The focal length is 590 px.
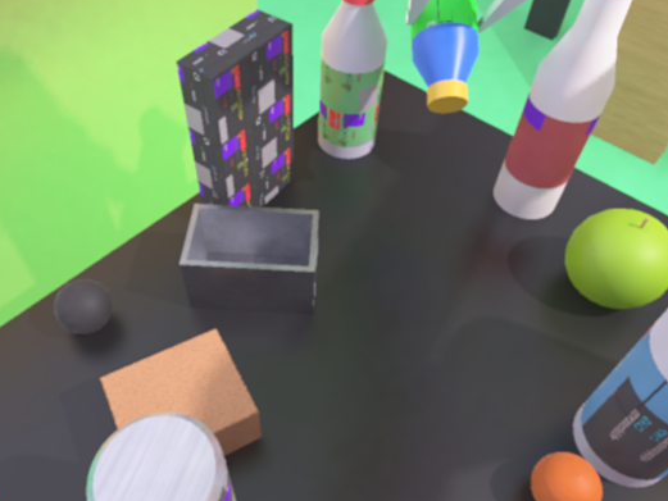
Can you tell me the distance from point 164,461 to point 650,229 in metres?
0.391

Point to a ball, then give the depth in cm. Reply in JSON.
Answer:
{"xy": [83, 306], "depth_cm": 43.6}

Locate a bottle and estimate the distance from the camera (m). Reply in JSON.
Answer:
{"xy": [445, 41], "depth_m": 0.437}

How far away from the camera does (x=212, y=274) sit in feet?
1.472

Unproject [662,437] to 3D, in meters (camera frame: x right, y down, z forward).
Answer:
(0.195, 0.111, 0.353)

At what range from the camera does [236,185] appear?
0.503m

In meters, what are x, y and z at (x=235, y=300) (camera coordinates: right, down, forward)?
(-0.080, 0.041, 0.474)

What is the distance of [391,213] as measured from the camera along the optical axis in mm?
565

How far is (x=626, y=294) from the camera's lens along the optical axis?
0.461 meters

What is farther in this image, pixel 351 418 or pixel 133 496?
pixel 351 418

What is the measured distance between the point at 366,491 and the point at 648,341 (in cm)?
20.2

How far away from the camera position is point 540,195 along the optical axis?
54.3 centimetres

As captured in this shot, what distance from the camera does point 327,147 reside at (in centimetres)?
61.0

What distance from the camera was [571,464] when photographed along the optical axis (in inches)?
14.78

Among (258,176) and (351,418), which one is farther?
(258,176)

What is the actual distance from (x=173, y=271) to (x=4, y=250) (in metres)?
0.330

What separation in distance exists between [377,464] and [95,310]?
238mm

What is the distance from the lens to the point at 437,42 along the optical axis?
0.438 metres

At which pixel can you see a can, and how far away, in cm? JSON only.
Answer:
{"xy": [163, 492], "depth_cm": 27.4}
